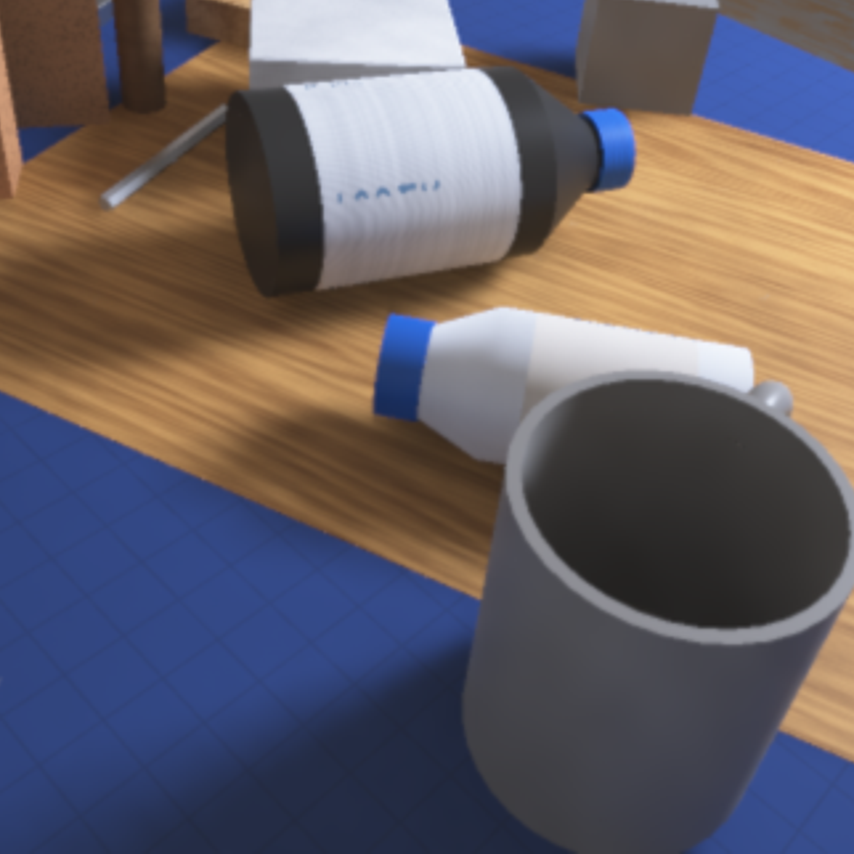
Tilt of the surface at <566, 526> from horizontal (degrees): 90°
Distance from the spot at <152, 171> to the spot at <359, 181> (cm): 12 cm
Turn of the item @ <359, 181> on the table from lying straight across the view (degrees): 21°
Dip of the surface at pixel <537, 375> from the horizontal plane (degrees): 37°
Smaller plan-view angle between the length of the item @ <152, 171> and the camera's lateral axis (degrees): 66°
